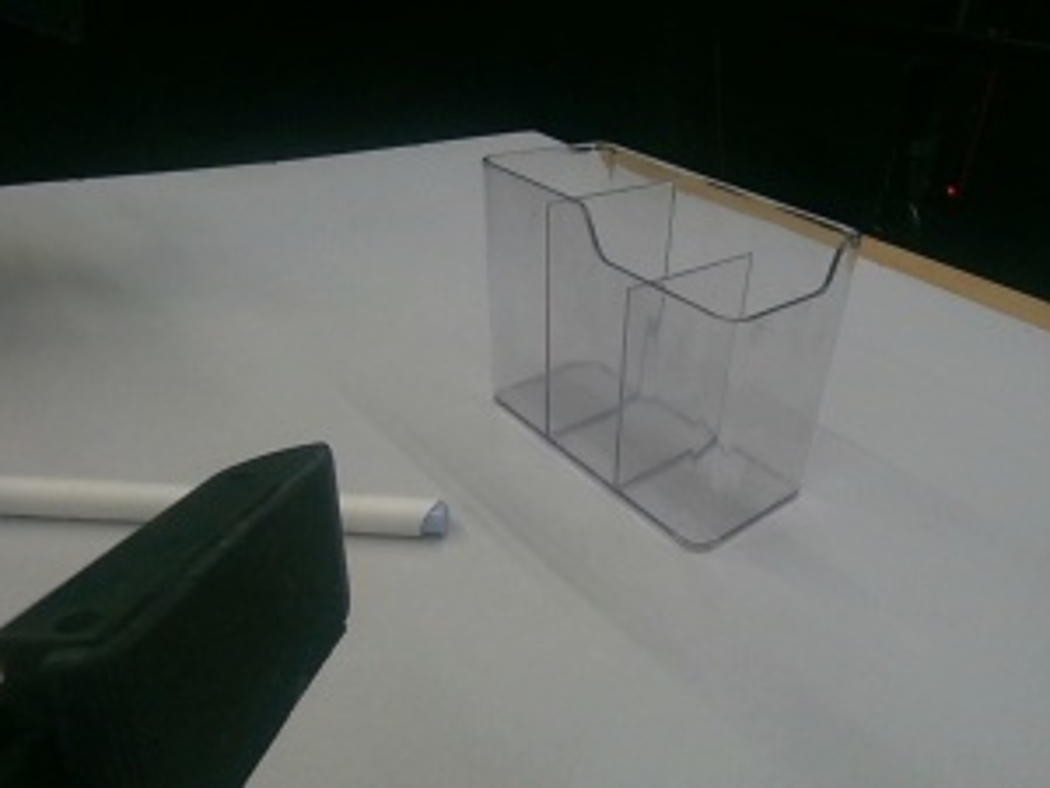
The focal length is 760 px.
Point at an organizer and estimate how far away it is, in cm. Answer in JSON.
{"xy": [656, 411], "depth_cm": 24.8}
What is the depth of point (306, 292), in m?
0.406
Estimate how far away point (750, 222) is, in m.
0.274
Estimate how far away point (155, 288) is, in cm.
39.5
